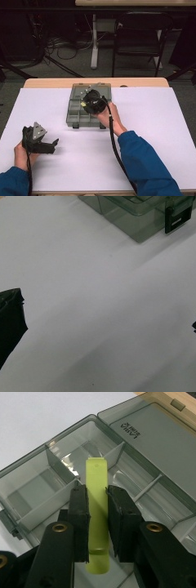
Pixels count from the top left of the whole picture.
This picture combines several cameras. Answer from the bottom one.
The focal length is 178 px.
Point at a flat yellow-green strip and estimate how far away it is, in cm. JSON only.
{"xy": [97, 479], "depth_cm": 10.7}
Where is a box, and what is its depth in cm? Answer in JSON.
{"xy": [32, 490], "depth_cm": 19.7}
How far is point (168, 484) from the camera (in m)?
0.169
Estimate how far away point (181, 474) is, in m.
0.216
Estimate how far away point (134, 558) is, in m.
0.078
